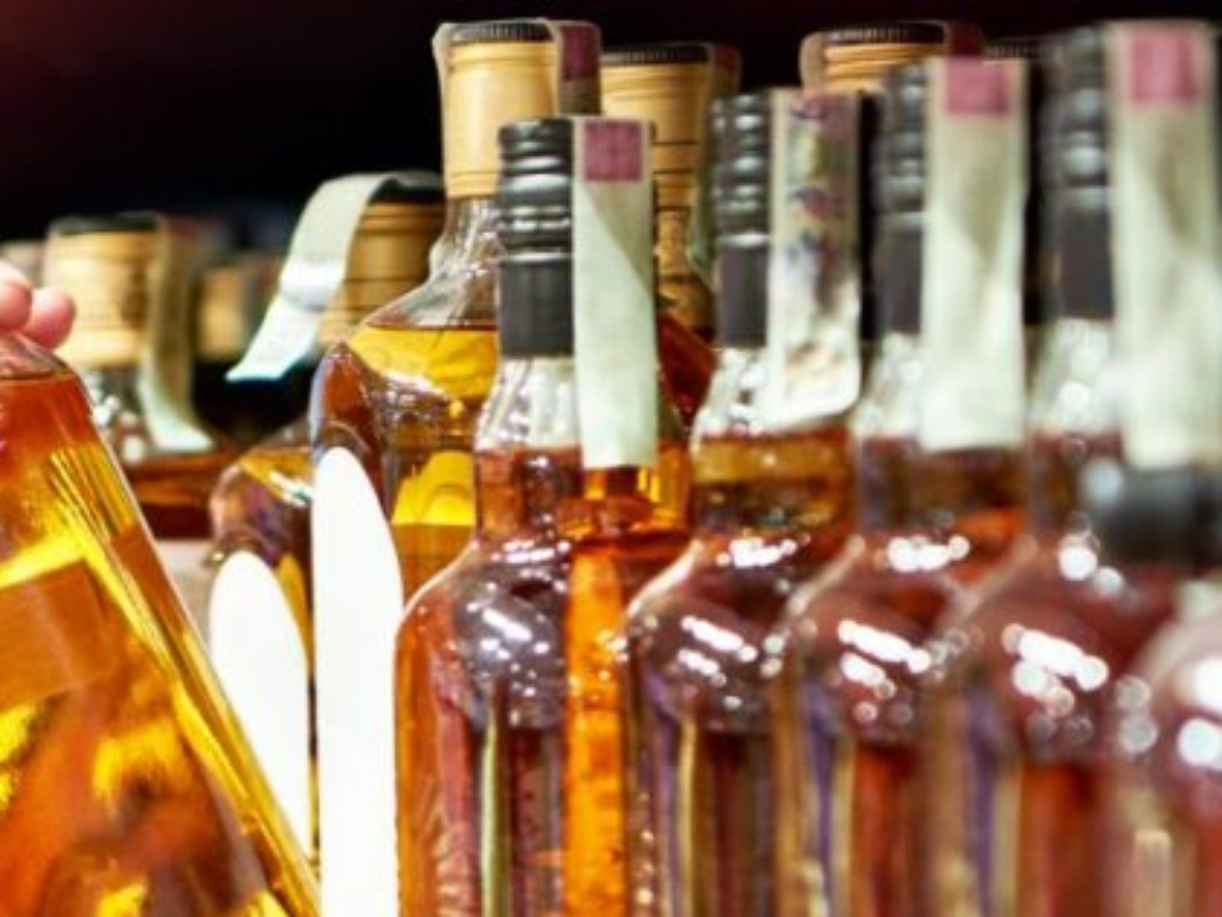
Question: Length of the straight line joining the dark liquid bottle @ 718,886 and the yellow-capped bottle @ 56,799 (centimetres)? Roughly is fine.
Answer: Looks like 18 centimetres.

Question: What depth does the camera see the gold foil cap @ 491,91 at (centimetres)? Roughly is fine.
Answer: It's about 84 centimetres away.

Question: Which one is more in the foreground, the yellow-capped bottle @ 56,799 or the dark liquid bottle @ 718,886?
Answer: The dark liquid bottle is closer.

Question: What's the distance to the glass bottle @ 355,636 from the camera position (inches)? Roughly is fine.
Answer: 34 inches or so.

